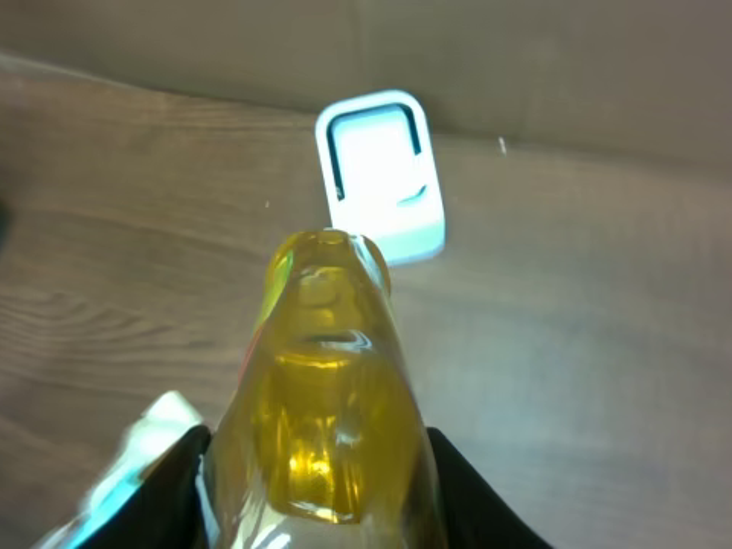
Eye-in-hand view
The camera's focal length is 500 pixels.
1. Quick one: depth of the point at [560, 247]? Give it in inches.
Around 17.0 in
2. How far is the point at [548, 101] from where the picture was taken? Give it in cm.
Around 42.1 cm
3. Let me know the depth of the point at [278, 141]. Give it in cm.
Around 50.7 cm
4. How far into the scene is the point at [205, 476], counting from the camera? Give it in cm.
Around 8.2 cm
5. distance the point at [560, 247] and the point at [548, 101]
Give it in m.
Around 0.123 m
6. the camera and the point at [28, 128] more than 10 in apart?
Yes
